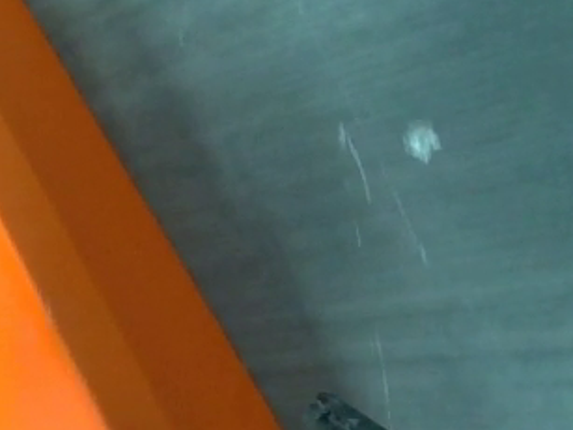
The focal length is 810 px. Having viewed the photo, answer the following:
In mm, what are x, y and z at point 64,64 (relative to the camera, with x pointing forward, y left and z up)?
(249, 69, 47)

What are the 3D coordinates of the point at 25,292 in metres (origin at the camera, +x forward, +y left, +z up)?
(0.166, 0.056, -0.016)

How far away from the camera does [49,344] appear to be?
0.540 feet

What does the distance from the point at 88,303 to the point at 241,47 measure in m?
0.084

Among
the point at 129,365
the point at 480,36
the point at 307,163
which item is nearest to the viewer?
the point at 129,365

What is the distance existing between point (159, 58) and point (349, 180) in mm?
67

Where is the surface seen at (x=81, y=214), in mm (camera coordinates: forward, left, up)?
(209, 54, 1)

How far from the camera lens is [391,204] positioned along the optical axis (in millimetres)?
204

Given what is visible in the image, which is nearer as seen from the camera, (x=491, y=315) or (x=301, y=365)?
(x=491, y=315)

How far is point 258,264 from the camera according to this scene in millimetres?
222

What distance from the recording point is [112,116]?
242 mm

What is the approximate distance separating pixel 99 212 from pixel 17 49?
58 millimetres

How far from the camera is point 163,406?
0.188m

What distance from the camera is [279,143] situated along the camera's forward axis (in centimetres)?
21.7

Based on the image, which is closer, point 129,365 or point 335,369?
point 129,365

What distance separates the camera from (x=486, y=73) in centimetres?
19.2

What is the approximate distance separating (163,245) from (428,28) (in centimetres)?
9.0

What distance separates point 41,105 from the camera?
0.226m

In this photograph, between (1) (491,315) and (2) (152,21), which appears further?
(2) (152,21)

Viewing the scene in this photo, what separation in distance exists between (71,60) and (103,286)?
8.4cm

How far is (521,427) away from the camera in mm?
193

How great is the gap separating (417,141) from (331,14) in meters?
0.038

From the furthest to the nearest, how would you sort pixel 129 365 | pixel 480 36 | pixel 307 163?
pixel 307 163 → pixel 480 36 → pixel 129 365
